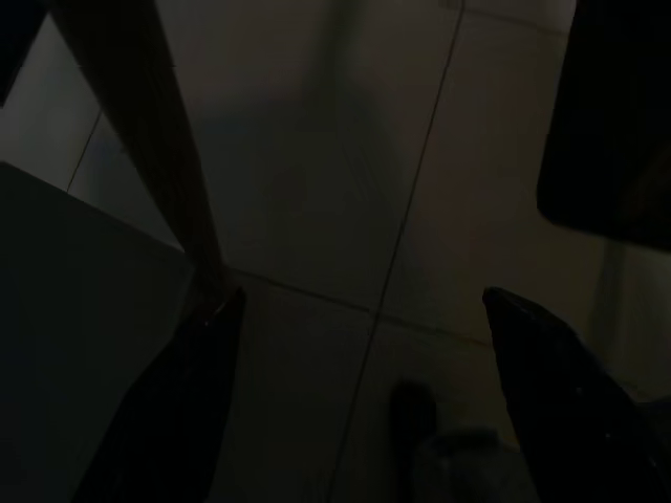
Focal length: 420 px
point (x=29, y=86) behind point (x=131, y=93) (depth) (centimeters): 53.9
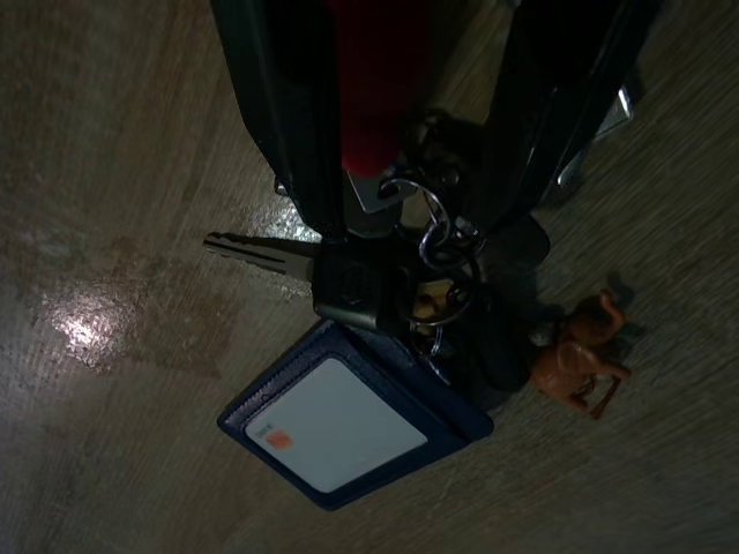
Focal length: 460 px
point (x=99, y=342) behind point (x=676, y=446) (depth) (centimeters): 3.5
